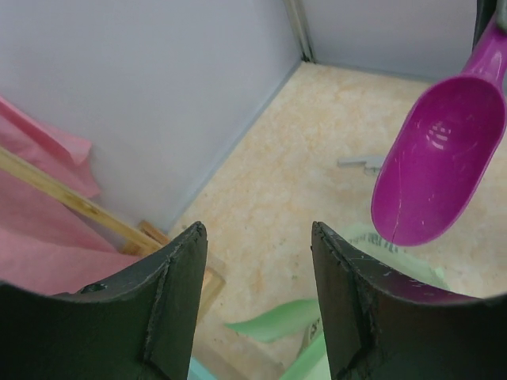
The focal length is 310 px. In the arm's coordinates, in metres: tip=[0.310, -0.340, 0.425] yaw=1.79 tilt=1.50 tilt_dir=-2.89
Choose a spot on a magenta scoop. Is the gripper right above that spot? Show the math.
Magenta scoop: pixel (449, 138)
Going straight down, the gripper lands at: (364, 351)
Error right in the picture: about 0.114 m
Error up in the picture: about 0.085 m
Picture right, in the arm's axes = (cos(yaw), sin(yaw)) = (cos(1.79), sin(1.79)) = (-0.217, 0.976)
Picture up, in the arm's axes = (-sin(yaw), cos(yaw)) = (-0.976, -0.217)
Move = error right * picture right + error up * picture up = 0.114 * (-0.217, 0.976) + 0.085 * (-0.976, -0.217) = (-0.108, 0.093) m
Target = tip + move = (0.310, -0.340) + (-0.108, 0.093) = (0.202, -0.247) m
Distance to move = sqrt((-0.108)^2 + 0.093^2) = 0.143 m
Lined up (within 0.02 m)? 0.143 >= 0.02, so no
